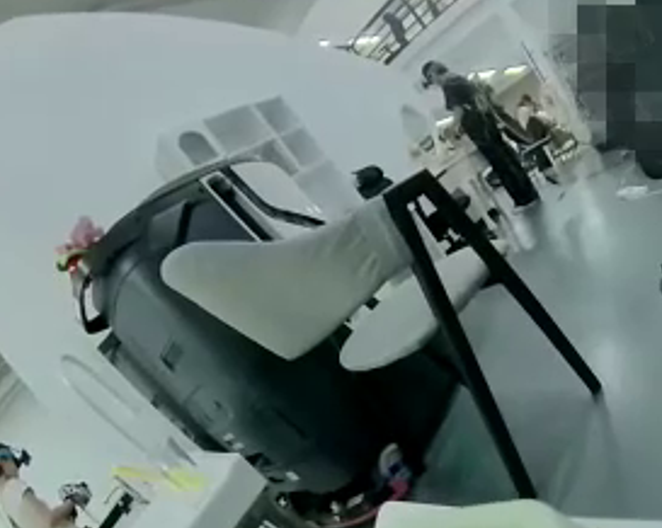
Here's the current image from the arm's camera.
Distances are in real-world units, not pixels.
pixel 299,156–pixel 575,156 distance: 3.58 metres
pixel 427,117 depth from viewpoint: 4.25 metres
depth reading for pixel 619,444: 0.50 metres
